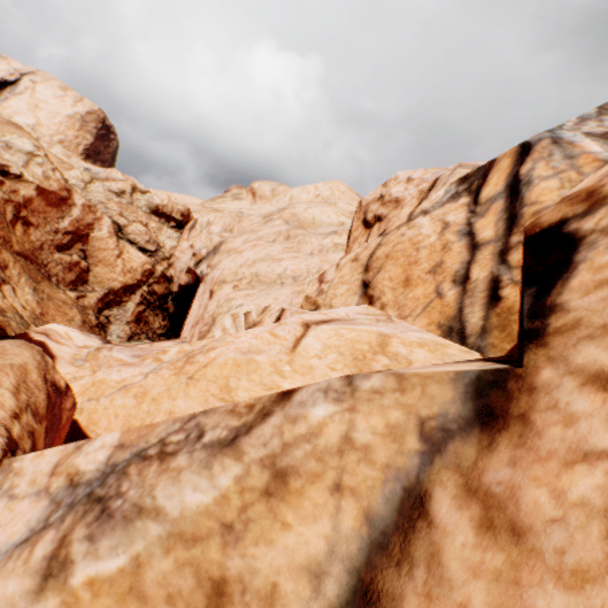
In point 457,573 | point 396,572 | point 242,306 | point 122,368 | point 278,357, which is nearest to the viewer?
point 457,573

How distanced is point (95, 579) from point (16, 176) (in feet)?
76.5

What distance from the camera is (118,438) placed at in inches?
207

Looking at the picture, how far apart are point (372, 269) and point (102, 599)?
12.4m

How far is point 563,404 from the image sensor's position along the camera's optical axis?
289 cm

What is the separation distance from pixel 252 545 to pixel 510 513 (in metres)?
2.21

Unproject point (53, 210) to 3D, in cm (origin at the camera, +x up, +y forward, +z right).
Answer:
(490, 2344, -1324)

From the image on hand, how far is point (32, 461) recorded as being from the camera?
5.79 metres

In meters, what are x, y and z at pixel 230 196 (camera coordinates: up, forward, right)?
(13.11, 54.15, -9.03)

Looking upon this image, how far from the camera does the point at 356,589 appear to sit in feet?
10.6

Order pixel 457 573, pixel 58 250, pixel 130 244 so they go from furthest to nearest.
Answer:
pixel 130 244 > pixel 58 250 > pixel 457 573

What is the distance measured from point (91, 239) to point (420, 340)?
21.7 metres

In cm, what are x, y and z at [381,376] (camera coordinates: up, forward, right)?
(-70, 406, 75)

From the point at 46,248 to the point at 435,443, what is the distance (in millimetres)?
24876

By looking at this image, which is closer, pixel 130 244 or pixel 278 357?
pixel 278 357

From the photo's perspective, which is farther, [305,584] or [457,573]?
[305,584]

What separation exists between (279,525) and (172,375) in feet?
28.0

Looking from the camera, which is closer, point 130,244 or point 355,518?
point 355,518

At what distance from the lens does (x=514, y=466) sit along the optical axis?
2.88m

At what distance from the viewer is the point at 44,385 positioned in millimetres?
7975

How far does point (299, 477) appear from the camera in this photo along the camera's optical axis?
390 centimetres

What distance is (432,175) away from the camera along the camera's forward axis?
1853 cm

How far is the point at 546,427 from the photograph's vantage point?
287 centimetres
